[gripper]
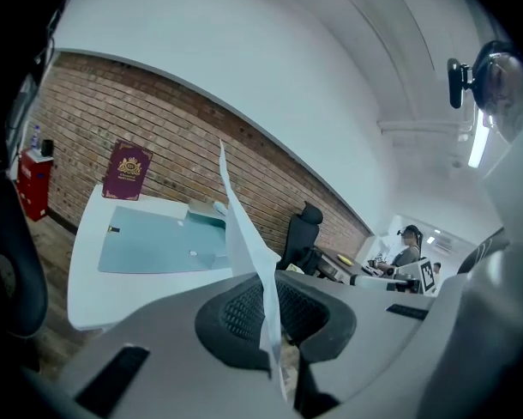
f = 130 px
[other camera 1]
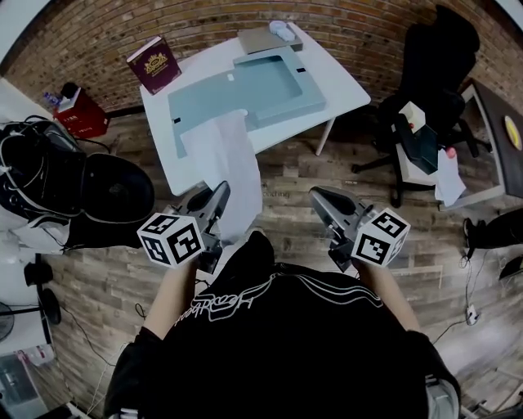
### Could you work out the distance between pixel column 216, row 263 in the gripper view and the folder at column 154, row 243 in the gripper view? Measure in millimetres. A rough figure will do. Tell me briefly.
Straight line: 196 mm.

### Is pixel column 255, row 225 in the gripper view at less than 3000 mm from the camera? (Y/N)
Y

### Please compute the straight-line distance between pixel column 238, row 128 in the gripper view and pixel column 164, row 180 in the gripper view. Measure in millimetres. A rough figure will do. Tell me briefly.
Close to 643 mm.

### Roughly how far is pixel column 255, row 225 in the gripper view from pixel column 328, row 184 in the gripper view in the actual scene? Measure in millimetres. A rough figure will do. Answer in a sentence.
It comes to 837 mm.

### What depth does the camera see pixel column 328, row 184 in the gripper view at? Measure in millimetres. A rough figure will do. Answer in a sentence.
I'd say 1206 mm.

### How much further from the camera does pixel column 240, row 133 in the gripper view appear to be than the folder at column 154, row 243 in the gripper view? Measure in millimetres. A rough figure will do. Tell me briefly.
Looks like 560 mm.

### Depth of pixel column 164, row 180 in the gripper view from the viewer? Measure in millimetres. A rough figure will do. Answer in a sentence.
The depth is 774 mm.

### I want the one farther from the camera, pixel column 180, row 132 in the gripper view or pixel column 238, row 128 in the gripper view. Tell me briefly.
Probably pixel column 238, row 128 in the gripper view.

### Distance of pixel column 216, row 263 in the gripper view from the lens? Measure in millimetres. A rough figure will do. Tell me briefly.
Looks like 366 mm.

